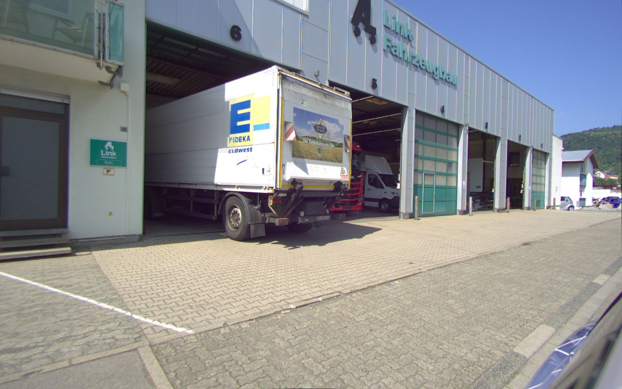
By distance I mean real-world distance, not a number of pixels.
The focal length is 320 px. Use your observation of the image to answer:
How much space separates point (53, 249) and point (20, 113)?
8.08 feet

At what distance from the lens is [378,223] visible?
38.3 feet

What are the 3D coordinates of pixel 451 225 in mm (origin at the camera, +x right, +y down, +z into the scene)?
(5519, 1269, 12240)

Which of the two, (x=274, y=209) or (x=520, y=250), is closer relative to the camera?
(x=274, y=209)

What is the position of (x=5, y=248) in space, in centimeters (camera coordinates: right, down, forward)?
(-525, 97, 560)

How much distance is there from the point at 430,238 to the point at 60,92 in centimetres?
918

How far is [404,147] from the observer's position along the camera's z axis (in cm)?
1397

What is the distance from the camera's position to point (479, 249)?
7672mm

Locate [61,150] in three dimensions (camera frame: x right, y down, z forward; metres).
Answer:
(-4.75, -0.75, 6.23)

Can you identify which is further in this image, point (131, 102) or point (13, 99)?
point (131, 102)

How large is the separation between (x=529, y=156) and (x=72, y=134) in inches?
1114

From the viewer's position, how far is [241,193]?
7.29 m

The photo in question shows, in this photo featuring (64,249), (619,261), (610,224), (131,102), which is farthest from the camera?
(610,224)

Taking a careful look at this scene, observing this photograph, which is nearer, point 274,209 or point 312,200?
point 274,209

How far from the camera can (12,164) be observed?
228 inches

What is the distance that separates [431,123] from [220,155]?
1145 centimetres

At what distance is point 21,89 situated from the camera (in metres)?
5.77

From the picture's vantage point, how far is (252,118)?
6.95 m

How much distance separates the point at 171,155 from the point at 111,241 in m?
3.54

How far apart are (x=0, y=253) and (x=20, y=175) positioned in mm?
1465

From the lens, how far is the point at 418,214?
44.9ft

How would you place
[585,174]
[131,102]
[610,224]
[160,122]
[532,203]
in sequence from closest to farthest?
[131,102]
[160,122]
[610,224]
[532,203]
[585,174]

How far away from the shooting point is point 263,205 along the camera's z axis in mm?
7302
